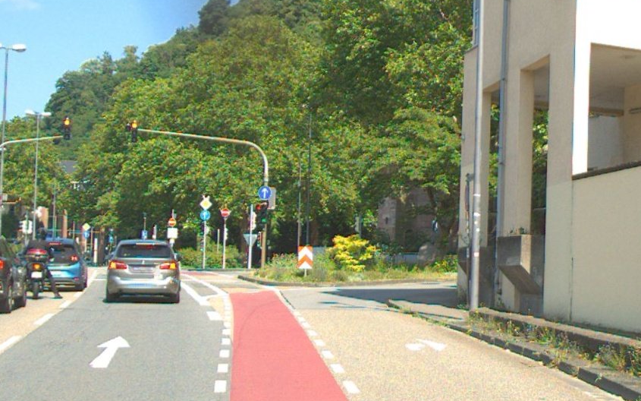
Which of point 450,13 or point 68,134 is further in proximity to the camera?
point 450,13

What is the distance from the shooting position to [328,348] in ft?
61.5

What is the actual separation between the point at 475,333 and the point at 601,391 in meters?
8.29

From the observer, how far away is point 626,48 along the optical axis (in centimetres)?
2457

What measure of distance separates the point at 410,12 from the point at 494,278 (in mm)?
34719

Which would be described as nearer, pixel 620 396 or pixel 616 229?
pixel 620 396

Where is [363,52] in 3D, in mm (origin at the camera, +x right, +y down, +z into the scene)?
(2279, -7377, 64674)

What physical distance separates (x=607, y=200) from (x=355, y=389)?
33.8ft

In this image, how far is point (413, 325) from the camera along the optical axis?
80.3ft

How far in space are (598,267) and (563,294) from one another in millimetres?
1927

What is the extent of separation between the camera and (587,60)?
24.2m

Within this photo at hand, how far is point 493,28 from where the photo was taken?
3033 centimetres

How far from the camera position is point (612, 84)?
29.8 meters

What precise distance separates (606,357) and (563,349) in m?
2.79

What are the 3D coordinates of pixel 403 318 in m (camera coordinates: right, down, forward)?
(1.77, 2.42, 26.19)

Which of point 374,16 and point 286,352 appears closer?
point 286,352

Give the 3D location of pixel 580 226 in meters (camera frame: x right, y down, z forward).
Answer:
(5.08, 0.48, 23.59)

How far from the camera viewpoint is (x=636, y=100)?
2974cm

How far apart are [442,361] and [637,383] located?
13.2 ft

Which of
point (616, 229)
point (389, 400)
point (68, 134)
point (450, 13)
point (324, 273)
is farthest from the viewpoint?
point (450, 13)

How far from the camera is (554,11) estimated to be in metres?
25.7

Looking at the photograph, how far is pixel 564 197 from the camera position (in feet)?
80.2

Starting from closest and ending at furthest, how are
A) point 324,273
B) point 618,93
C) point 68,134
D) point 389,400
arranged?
point 389,400
point 618,93
point 324,273
point 68,134
